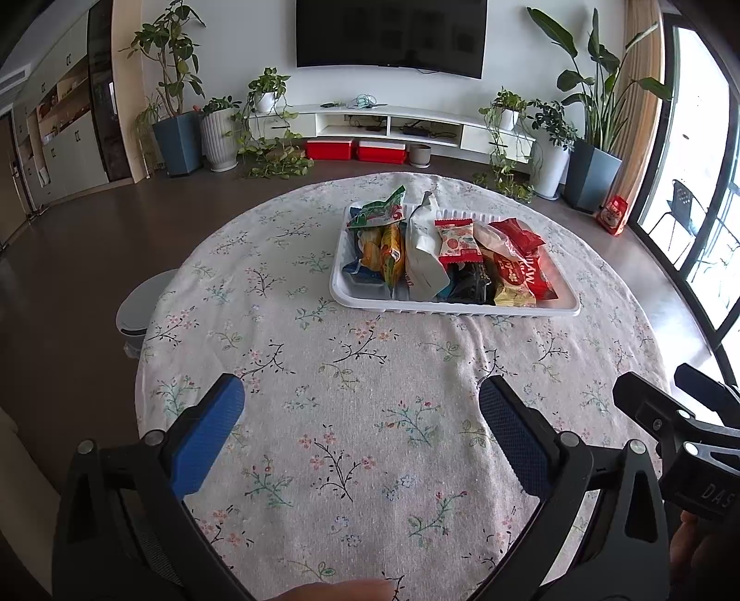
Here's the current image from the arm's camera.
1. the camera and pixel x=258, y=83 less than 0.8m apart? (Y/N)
N
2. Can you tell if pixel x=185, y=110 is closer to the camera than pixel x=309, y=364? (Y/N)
N
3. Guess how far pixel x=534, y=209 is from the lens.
1.61m or so.
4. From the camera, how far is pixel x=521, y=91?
Looks like 1.49m.
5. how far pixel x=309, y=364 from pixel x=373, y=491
They're about 0.12m apart.
